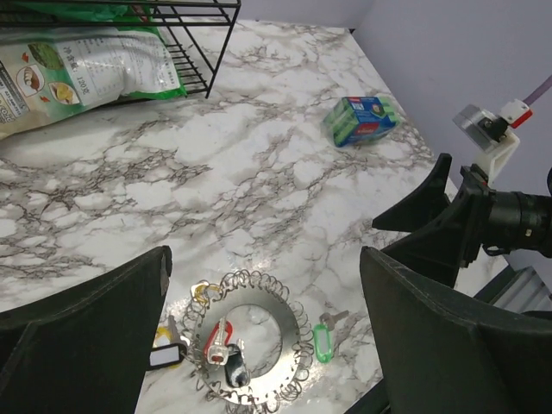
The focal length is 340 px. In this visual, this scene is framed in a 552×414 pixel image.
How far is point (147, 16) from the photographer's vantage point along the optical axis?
0.445 m

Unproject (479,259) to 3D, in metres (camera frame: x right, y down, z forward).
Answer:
(0.415, 0.099, 0.692)

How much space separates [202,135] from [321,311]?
1.044ft

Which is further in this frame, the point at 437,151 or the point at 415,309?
the point at 437,151

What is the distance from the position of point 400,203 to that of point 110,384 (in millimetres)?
377

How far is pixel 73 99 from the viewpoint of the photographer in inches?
15.12

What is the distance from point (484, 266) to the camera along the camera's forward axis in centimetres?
69.0

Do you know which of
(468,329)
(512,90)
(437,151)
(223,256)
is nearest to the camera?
(468,329)

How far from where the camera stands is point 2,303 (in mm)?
325

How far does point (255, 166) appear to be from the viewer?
21.37 inches

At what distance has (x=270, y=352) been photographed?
0.420 metres

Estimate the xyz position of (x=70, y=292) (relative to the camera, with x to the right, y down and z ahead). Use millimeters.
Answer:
(-57, 22, 92)

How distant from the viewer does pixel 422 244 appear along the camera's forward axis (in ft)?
1.044

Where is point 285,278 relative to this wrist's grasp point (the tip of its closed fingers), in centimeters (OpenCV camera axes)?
(1.6, 7.5, 32.6)

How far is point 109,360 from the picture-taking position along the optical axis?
0.096 metres

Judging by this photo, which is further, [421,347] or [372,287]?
[372,287]

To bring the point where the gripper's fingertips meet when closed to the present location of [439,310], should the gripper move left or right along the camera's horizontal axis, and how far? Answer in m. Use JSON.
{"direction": "right", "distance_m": 0.044}

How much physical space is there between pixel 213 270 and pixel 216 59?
1.315 feet

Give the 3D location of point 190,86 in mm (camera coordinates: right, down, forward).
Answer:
(-145, -204, 552)

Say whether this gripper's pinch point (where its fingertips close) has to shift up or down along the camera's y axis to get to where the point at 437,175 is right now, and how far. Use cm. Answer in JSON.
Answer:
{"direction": "up", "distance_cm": 6.0}

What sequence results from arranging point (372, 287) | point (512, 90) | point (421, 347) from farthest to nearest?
point (512, 90)
point (372, 287)
point (421, 347)

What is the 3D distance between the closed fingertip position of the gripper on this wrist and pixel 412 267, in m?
0.230

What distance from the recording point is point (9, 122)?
35.4 centimetres

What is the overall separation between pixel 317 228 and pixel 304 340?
0.576ft

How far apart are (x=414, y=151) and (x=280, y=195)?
1.312ft

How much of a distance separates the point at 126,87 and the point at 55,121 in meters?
0.091
